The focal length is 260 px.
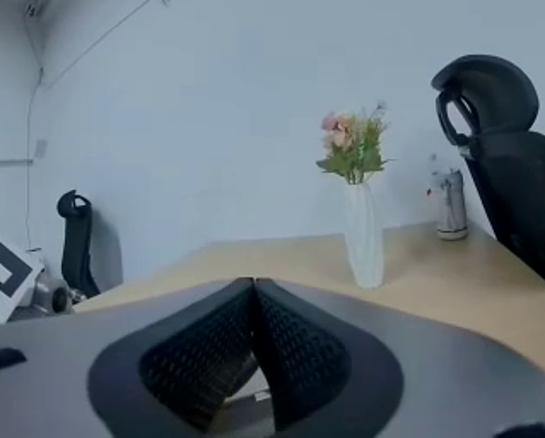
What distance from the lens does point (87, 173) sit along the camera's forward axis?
4.958ft

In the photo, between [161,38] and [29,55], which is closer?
[161,38]

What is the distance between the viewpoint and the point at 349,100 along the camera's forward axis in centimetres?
83.0

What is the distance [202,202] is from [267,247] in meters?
0.40

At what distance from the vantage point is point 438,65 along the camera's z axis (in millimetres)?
686

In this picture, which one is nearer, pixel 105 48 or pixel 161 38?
pixel 161 38

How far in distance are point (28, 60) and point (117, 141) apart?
1.63 meters

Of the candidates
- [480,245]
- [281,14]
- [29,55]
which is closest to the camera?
[480,245]

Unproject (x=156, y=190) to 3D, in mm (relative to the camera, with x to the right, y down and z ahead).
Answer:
(-607, -130, 1273)

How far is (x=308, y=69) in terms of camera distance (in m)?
0.85

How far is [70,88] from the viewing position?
1462 millimetres

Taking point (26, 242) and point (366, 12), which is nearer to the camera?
point (366, 12)

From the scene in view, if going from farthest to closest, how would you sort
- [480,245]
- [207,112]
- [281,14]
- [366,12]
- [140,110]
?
1. [140,110]
2. [207,112]
3. [281,14]
4. [366,12]
5. [480,245]

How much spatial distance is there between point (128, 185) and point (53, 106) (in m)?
1.25

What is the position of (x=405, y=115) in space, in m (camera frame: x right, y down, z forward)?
(0.461, -0.331, 0.774)

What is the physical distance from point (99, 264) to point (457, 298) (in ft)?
6.50

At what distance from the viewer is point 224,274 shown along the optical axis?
755 millimetres

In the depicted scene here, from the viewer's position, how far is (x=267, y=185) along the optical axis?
1.03 m

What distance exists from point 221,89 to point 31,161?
6.671ft

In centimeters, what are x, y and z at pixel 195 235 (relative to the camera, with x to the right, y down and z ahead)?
(-36.7, 8.6, 122.7)

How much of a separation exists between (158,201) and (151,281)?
62.3 cm

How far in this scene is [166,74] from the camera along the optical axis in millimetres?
1094

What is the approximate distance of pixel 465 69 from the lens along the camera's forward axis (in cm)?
35.5
